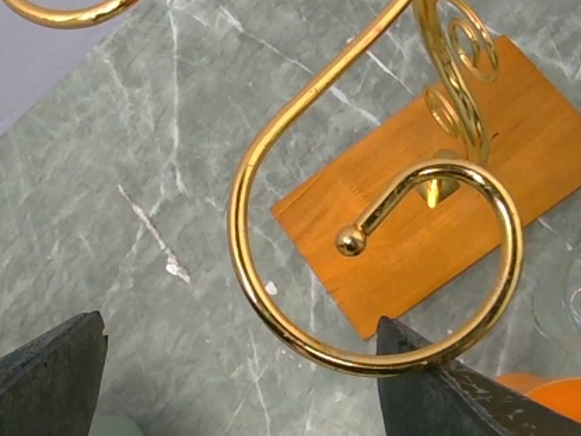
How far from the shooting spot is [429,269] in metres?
0.425

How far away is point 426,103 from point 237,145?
5.93 inches

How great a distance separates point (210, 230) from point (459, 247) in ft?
0.624

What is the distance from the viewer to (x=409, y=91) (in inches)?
18.74

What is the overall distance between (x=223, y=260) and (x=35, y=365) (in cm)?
37.2

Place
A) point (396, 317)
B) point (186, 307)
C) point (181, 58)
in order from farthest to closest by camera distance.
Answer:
point (181, 58) > point (186, 307) > point (396, 317)

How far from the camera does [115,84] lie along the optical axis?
1.726 feet

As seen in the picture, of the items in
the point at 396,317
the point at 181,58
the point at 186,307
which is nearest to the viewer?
the point at 396,317

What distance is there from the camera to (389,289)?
1.399ft

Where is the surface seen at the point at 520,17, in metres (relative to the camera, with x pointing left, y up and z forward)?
(-0.172, 0.150, 0.472)

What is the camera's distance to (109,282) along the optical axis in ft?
1.602

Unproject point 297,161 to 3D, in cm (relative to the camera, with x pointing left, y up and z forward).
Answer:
(-0.5, 4.3, 48.0)

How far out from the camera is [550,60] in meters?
0.461

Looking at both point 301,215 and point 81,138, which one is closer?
point 301,215

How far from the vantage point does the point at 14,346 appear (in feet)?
1.614

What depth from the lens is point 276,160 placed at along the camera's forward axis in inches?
19.05

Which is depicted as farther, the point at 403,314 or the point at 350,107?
the point at 350,107

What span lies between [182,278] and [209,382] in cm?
8.4

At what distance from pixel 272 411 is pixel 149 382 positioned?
0.333 ft

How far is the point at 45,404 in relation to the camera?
0.349 ft

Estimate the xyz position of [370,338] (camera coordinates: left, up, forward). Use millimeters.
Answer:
(-58, -88, 441)

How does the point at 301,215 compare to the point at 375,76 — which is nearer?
the point at 301,215

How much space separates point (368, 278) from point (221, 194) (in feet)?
0.455
